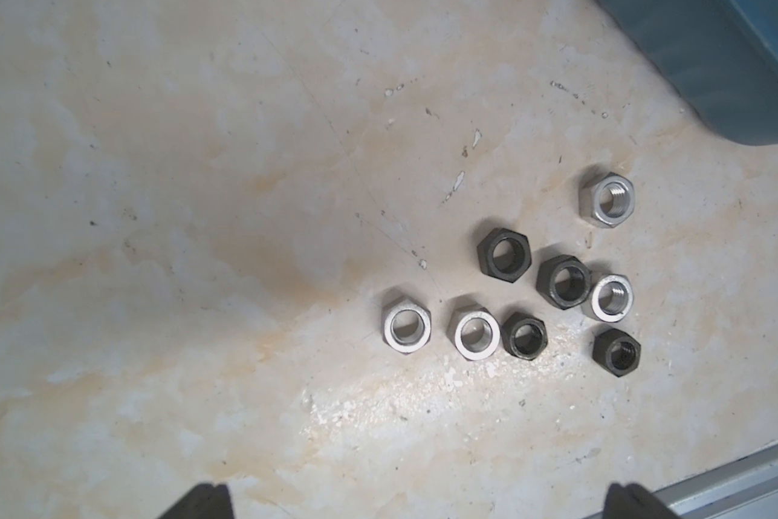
Q: If this photo were cut into a left photo and a right photo, which one, right or left, would the silver nut located at [607, 196] mostly be missing from? Answer in JSON.
A: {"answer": "left"}
Q: With the picture turned half a revolution, where would the gripper lie relative to the small black nut located at [567, 295], right or left? Answer in JSON.
A: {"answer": "right"}
Q: Does a band rising from the image's bottom edge touch the silver nut located at [607, 196] before it touches the small black nut located at [567, 295]? Answer in JSON.
A: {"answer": "no"}
Q: Would someone who claims the silver nut located at [607, 196] lies left of the image centre be mistaken? Answer in JSON.
A: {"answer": "yes"}
